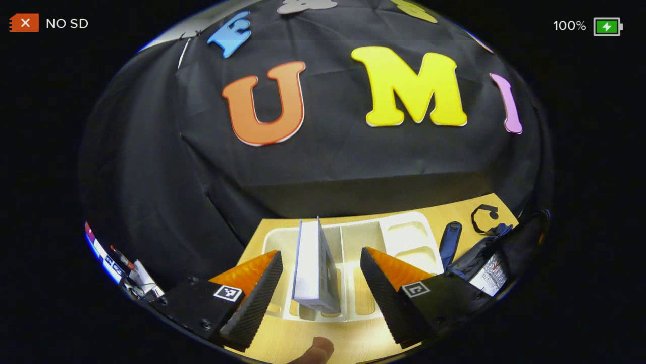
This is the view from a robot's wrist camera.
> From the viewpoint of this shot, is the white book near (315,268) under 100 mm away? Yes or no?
No
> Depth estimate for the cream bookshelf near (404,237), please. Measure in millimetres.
261 mm
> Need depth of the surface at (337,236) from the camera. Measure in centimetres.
30.8 cm
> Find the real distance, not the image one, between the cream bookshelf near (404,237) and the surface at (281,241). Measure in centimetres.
24.9 cm
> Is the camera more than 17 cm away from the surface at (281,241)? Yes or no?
Yes
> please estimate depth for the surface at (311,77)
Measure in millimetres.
336 mm
